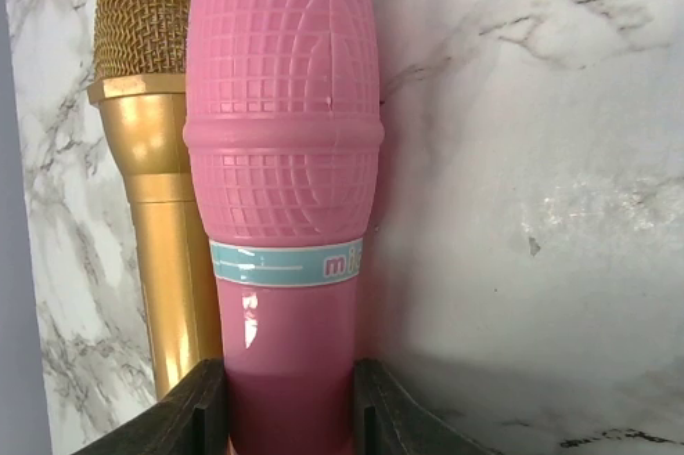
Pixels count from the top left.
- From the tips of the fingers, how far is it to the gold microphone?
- roughly 0.088 meters
